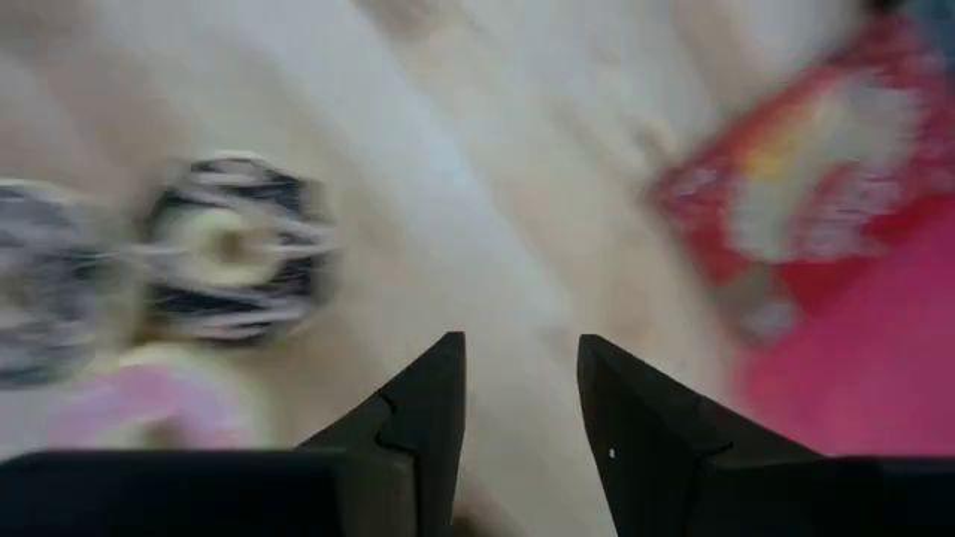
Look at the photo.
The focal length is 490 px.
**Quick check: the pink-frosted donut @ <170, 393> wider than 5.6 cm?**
no

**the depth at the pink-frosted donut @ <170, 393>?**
19.2 cm

